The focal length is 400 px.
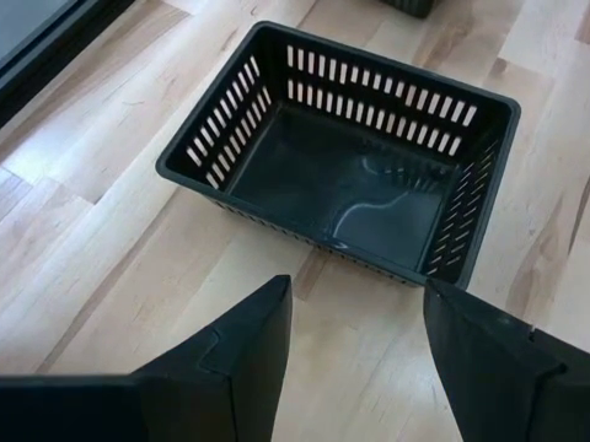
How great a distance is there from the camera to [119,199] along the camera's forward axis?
0.26m

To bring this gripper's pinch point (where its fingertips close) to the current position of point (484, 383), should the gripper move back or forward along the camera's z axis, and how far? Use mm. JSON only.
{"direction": "back", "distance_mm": 37}

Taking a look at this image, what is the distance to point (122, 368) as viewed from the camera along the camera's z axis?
0.21 metres

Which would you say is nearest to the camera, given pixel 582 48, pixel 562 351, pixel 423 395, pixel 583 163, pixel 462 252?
pixel 562 351

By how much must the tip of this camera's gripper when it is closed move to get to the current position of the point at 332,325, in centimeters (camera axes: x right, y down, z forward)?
(0.3, 3.7, 10.5)

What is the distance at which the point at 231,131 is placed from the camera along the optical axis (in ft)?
0.77

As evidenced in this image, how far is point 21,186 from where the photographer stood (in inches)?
10.39

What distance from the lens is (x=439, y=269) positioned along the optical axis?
193 mm

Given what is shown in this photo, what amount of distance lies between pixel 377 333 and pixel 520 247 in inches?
3.87

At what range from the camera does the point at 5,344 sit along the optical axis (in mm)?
224

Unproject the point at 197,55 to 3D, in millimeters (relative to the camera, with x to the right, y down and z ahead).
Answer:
(-71, -122, 298)

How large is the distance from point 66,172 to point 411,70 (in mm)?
222

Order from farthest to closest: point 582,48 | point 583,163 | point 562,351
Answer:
point 582,48
point 583,163
point 562,351

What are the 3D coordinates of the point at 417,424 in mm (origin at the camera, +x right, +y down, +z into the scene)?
(61, 101, 191)

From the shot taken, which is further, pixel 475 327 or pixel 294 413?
pixel 294 413

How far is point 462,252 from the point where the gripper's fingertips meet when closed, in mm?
89

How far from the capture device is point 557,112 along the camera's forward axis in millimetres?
257

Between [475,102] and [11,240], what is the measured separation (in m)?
0.28

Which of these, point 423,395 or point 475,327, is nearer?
point 475,327

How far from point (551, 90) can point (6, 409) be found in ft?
1.06

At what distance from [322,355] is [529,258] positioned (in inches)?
5.12

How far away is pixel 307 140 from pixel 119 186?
123 mm

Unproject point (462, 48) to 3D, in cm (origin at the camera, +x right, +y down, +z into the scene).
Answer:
(12.4, -12.7, 28.4)

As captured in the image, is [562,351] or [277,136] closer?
[562,351]

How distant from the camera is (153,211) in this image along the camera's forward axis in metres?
0.25

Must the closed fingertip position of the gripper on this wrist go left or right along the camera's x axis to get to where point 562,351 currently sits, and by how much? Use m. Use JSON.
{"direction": "right", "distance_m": 0.027}

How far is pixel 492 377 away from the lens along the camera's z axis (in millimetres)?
68
